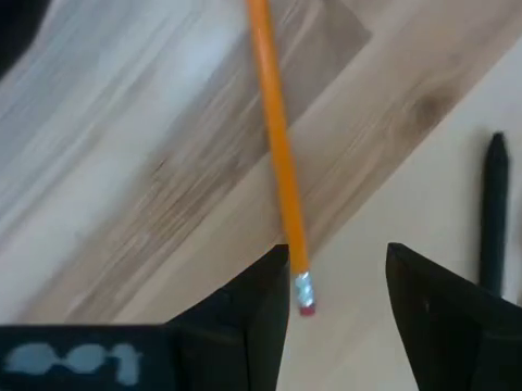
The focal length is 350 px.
<question>Does the gripper's pointing line pass within 2 centimeters of the loose orange pencil at (x=278, y=152)?</question>
<answer>no</answer>
<question>Does the loose orange pencil at (x=278, y=152) appear to the left or to the right of the black pen at (x=494, y=223) in the frame?</question>
<answer>left</answer>
<question>Moving forward 2 centimeters, would the gripper's fingertips stop short of the loose orange pencil at (x=278, y=152)?</question>
<answer>yes</answer>
<question>Is the gripper's fingertip position past the black pen at (x=494, y=223) after moving 6 centimeters forward?</question>
<answer>yes</answer>
<question>If the robot picked up the loose orange pencil at (x=278, y=152), which way would it have to carry it in the image to reach the black pen at (x=494, y=223), down or up?</question>
<answer>down</answer>
